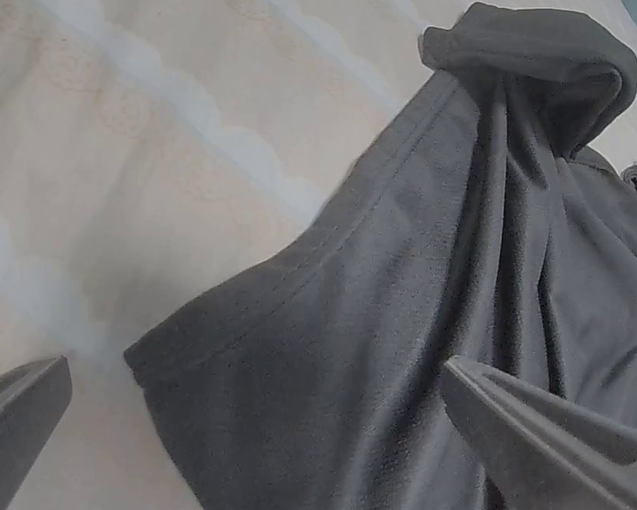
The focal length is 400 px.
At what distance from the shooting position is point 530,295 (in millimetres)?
208

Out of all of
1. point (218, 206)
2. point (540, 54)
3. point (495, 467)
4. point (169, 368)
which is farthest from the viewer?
point (540, 54)

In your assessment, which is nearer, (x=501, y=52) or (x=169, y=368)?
(x=169, y=368)

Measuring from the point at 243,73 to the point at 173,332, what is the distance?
0.095 meters

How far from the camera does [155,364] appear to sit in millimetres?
102

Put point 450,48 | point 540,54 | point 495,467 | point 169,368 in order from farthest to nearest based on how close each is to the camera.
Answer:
1. point 450,48
2. point 540,54
3. point 169,368
4. point 495,467

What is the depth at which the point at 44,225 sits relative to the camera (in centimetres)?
9.5

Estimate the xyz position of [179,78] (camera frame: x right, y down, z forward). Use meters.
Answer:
(-0.047, -0.059, 0.123)

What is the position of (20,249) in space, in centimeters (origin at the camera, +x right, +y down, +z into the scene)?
(-7.8, 0.2, 9.0)

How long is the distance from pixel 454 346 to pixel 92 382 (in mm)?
132

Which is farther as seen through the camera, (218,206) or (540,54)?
(540,54)

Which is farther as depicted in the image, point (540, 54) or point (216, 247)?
point (540, 54)

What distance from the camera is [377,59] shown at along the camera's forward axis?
18.2 cm

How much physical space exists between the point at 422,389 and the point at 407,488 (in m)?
0.037

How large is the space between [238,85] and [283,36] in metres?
0.036

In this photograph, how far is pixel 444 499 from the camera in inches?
6.09

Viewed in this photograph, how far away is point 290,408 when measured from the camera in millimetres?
123

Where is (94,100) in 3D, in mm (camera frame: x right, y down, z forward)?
(-68, -46, 105)

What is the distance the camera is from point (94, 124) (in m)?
0.105

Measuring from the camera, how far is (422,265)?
16.4 cm

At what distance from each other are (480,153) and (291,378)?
0.154 metres

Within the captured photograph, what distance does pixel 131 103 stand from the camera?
0.369 ft

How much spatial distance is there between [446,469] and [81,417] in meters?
0.135
